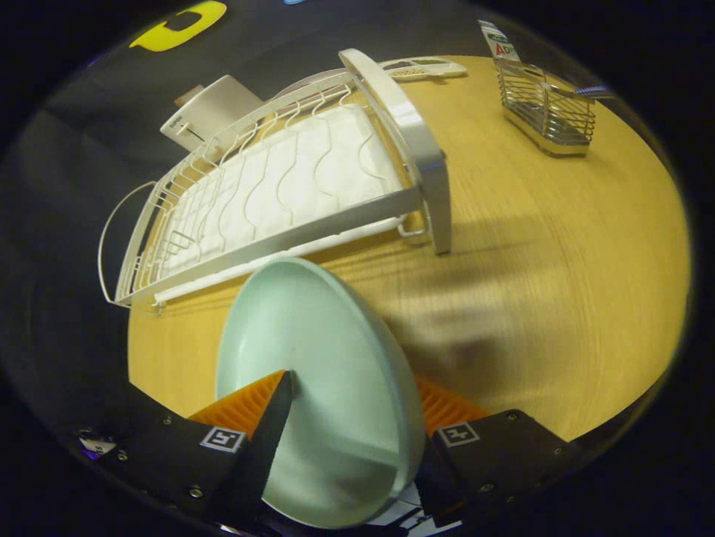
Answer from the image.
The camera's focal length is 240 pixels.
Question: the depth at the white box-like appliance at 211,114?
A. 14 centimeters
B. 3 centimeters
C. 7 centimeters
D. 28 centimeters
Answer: D. 28 centimeters

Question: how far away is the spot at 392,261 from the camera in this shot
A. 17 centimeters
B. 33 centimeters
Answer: A. 17 centimeters

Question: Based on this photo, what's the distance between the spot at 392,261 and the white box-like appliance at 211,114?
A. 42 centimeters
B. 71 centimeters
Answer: A. 42 centimeters

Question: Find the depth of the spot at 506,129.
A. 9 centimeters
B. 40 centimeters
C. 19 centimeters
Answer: C. 19 centimeters

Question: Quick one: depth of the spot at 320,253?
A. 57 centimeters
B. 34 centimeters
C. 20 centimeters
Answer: C. 20 centimeters

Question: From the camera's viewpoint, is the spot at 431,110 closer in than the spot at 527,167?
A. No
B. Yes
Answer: A. No

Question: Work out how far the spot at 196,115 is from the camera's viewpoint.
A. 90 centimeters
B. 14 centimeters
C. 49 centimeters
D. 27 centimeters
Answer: D. 27 centimeters

